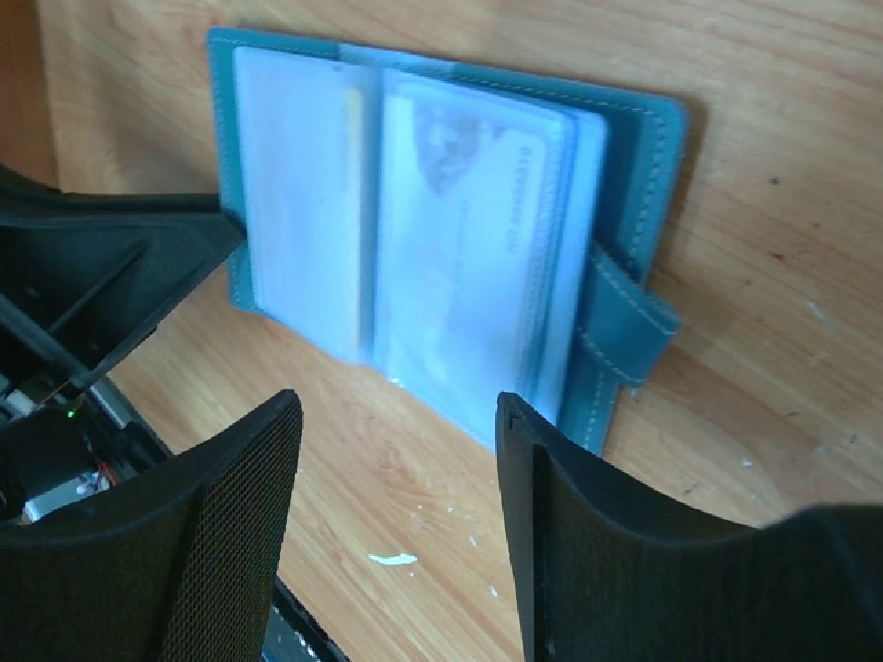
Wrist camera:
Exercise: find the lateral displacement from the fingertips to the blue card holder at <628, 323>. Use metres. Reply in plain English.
The horizontal offset in the image from the tool tip to the blue card holder at <628, 323> is 0.052 m to the right.

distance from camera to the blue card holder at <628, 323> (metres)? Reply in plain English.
From the viewpoint of this photo, the blue card holder at <628, 323> is 0.131 m away.

